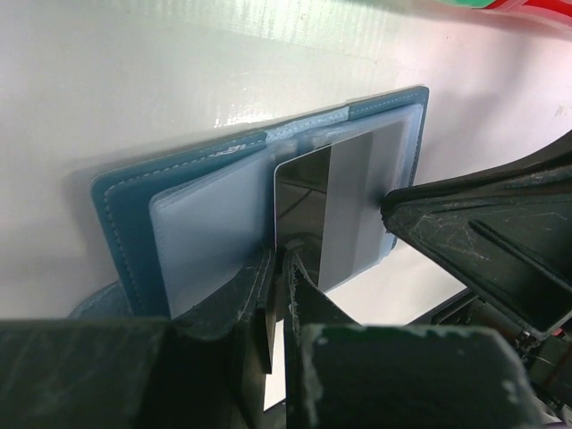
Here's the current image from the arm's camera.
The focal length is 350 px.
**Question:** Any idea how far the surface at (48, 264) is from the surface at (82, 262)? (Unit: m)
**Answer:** roughly 0.01m

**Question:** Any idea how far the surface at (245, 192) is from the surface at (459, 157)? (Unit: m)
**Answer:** roughly 0.18m

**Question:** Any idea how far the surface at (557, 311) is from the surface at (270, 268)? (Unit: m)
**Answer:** roughly 0.12m

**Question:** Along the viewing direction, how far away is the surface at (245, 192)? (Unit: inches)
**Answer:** roughly 5in

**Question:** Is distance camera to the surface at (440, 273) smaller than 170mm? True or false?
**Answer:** false

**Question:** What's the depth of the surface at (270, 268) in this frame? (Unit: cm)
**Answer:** roughly 12cm

